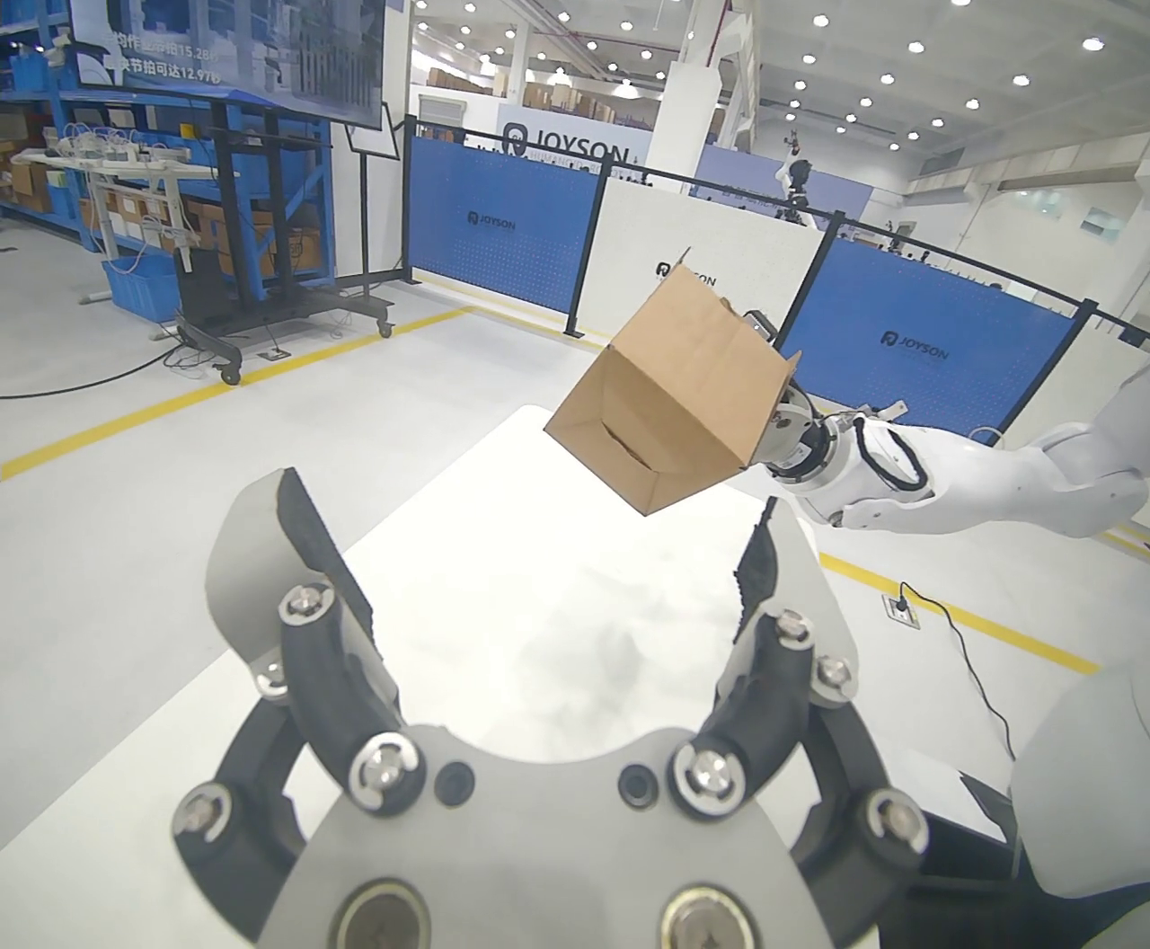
Could a parallel gripper set to 10 cm close around the box seen at 672,410?
(A) No
(B) Yes
=> (B)
